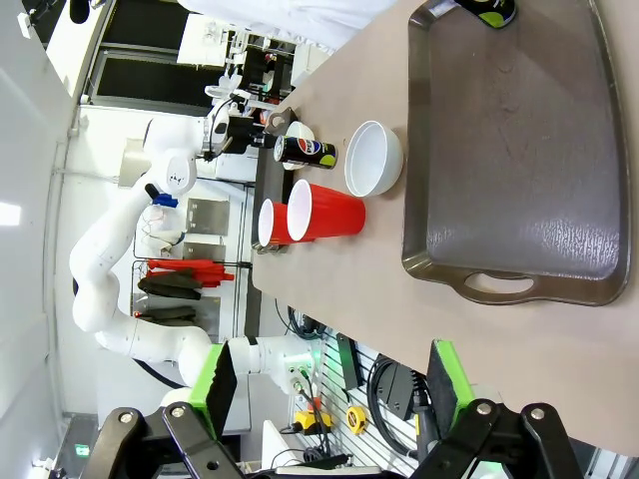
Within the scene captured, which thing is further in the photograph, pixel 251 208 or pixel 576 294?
pixel 251 208

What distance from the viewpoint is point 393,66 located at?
0.531 meters

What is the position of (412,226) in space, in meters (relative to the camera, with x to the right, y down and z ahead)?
(0.112, -0.027, 0.449)

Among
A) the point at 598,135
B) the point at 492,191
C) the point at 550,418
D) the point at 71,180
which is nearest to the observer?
the point at 550,418

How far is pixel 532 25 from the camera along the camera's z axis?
0.944ft

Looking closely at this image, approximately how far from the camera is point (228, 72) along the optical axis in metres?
2.796

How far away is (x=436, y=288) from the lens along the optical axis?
428 millimetres

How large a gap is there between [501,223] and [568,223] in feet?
0.262

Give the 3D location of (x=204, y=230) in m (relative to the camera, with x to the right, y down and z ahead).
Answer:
(-1.497, -0.216, 4.346)

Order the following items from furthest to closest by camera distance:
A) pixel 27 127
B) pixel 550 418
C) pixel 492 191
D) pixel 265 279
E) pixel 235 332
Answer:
pixel 235 332 → pixel 27 127 → pixel 265 279 → pixel 492 191 → pixel 550 418

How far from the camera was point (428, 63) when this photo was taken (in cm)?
44.8

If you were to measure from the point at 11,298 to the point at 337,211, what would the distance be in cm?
329.4

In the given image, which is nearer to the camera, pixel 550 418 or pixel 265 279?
pixel 550 418

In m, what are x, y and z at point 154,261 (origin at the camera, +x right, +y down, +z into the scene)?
(-2.005, 0.172, 3.955)

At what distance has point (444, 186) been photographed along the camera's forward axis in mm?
422

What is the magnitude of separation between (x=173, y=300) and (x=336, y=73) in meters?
4.048

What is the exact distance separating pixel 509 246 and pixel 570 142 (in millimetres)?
121

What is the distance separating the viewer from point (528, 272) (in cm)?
30.8

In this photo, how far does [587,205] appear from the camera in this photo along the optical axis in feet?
0.829

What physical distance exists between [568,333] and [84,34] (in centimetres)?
482.8

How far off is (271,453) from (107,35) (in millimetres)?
4910

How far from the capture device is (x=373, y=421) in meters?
0.749

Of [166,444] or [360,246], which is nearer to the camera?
[166,444]
